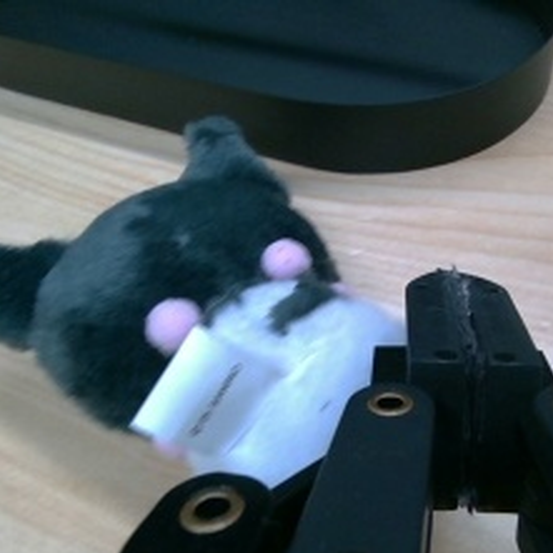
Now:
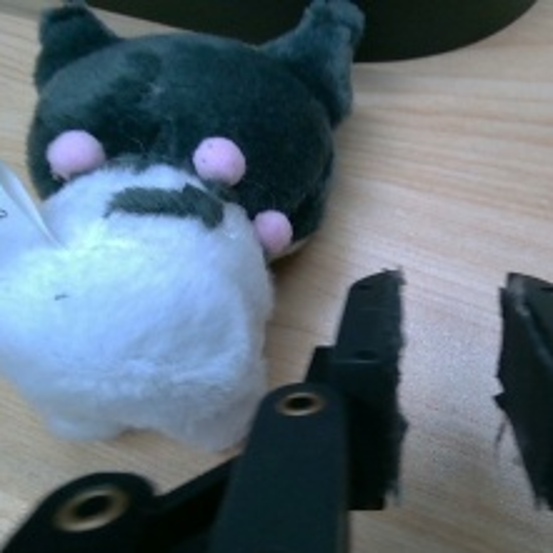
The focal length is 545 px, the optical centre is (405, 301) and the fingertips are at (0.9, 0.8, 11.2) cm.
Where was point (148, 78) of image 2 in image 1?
[167, 234]
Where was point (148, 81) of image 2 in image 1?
[169, 236]
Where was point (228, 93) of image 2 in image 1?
[238, 211]
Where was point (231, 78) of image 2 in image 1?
[225, 200]
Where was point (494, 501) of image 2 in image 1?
out of view
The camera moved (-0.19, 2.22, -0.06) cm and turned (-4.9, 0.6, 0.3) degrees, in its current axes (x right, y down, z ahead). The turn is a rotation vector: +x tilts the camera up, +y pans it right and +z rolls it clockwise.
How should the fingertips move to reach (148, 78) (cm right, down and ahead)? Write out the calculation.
Same point in image 1: (167, 234)
Lens distortion: small
Corrected for the turn = (167, 234) rotated by (4.9, -0.6, -0.3) degrees = (156, 187)
Disparity in y = 187 - 78 = 109 px
Pixels from centre = 187 - 301 = -114 px
Depth = (focal length * move down - pixels from centre * move ahead) / disparity = (545 * 2.22 - (-114) * (-0.06)) / 109 = (1209.9 - 6.84) / 109 = 1203.06 / 109 = 11.0 cm
Right of the camera = (x - centre x) * depth / focal length = (148 - 405) * 11.0 / 545 = -5.2 cm
Down from the camera = (y - centre y) * depth / focal length = (78 - 301) * 11.0 / 545 = -4.5 cm
From the fingertips = (right, down, depth) - fingertips = (-5.2, -4.5, 11.0) - (0.9, 0.8, 11.2) = (-6.1, -5.3, -0.2) cm
Between the fingers? no
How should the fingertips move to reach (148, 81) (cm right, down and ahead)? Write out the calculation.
Same point in image 1: (169, 236)
Lens distortion: small
Corrected for the turn = (169, 236) rotated by (4.9, -0.6, -0.3) degrees = (158, 189)
Disparity in y = 189 - 81 = 108 px
Pixels from centre = 189 - 301 = -112 px
Depth = (focal length * move down - pixels from centre * move ahead) / disparity = (545 * 2.22 - (-112) * (-0.06)) / 108 = (1209.9 - 6.72) / 108 = 1203.18 / 108 = 11.1 cm
Right of the camera = (x - centre x) * depth / focal length = (148 - 405) * 11.1 / 545 = -5.2 cm
Down from the camera = (y - centre y) * depth / focal length = (81 - 301) * 11.1 / 545 = -4.5 cm
From the fingertips = (right, down, depth) - fingertips = (-5.2, -4.5, 11.1) - (0.9, 0.8, 11.2) = (-6.1, -5.3, -0.1) cm
Between the fingers? no
